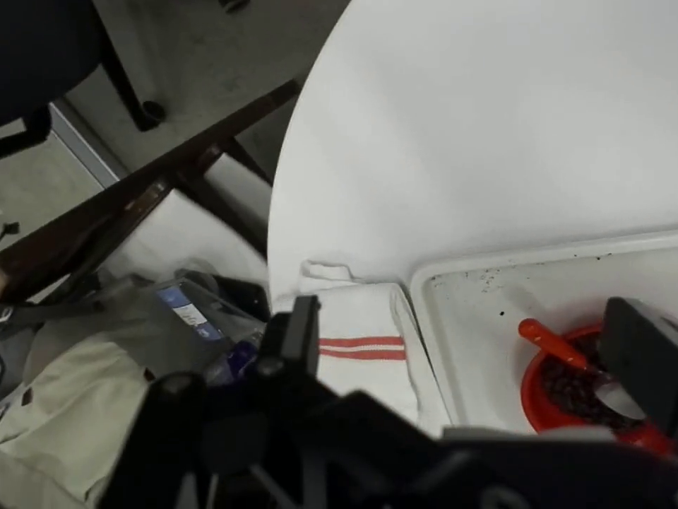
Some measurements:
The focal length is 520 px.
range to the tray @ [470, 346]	514mm.
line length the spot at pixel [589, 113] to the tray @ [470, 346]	244mm.
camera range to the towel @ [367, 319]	483mm.
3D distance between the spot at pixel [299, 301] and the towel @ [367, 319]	336mm.
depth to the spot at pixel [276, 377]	112mm.
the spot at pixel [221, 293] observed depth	824mm.
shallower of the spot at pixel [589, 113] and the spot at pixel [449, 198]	The spot at pixel [589, 113].
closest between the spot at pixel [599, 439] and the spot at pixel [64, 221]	The spot at pixel [599, 439].
